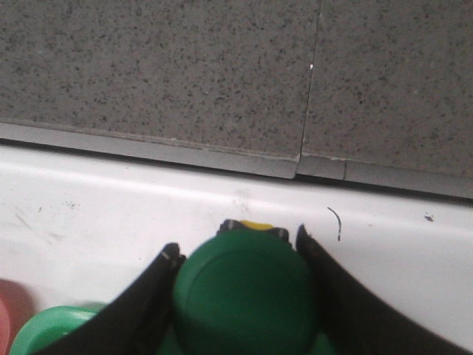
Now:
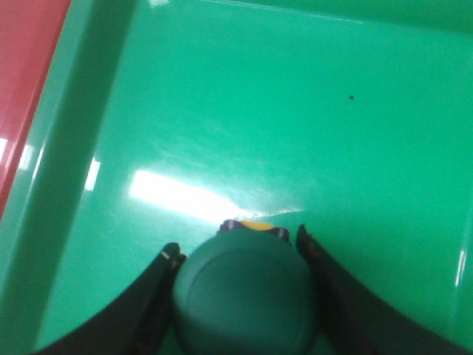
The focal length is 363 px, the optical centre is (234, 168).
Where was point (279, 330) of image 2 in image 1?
moved
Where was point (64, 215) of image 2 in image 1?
out of view
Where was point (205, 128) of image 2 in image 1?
out of view
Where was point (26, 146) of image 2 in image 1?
out of view
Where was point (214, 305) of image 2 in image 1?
moved
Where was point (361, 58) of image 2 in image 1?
out of view
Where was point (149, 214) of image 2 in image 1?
out of view
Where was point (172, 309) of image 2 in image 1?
on the gripper
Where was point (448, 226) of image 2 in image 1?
out of view
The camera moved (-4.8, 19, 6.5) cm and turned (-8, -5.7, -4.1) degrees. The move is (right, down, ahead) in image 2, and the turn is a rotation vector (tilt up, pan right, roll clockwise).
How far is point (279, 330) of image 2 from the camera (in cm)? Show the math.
Same point in image 1: it moved, so can't triangulate
Estimated depth ~ 9.0 cm
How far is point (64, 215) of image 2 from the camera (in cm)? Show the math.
Same point in image 1: out of view, so can't triangulate
Estimated depth ~ 21.5 cm
